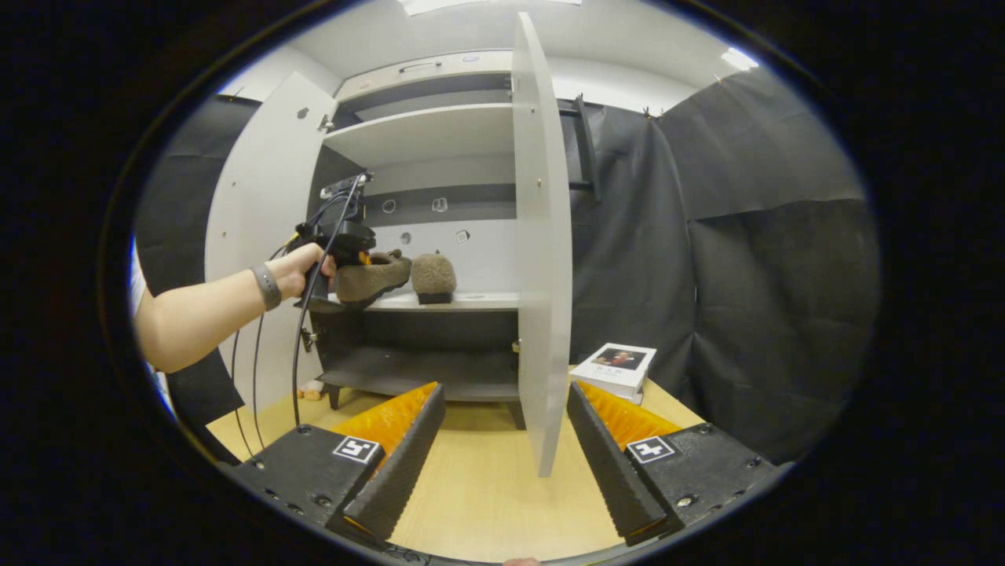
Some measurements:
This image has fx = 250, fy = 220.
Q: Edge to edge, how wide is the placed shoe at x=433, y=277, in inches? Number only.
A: 3
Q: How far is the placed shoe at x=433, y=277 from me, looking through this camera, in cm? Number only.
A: 36
